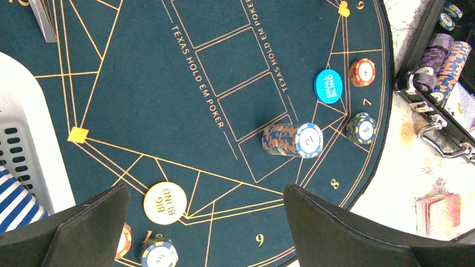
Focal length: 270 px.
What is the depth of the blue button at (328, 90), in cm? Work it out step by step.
Actual span ≈ 5.0 cm
Edge pixels: (328, 69), (328, 103)
Span in pixels = 103 − 69 = 34 px
Distance = focal length × actual span / span in pixels = 270 × 5.0 / 34 = 39.7 cm
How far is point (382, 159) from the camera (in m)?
0.454
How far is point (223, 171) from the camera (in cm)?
34.6
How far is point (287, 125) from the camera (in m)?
0.333
